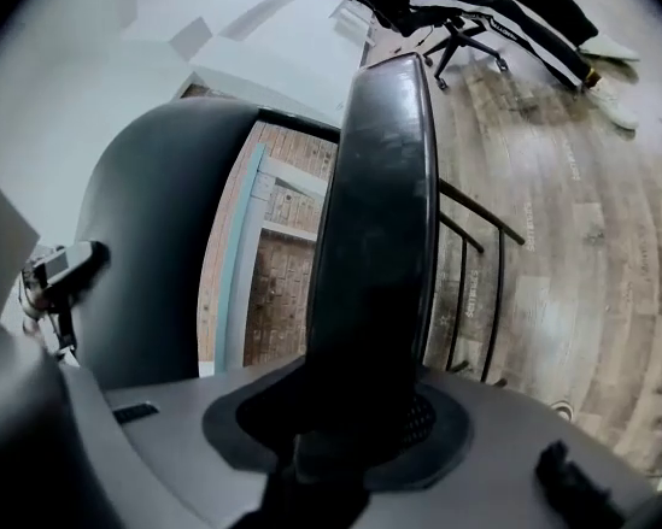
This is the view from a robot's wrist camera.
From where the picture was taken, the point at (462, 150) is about 68.3 cm away.
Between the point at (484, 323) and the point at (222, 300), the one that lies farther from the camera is the point at (484, 323).
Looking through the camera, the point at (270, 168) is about 46.0 cm away.
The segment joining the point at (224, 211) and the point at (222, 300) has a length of 92.9 cm.
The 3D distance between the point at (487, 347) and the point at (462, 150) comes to 87.5 cm.
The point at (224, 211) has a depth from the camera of 110.3 cm.
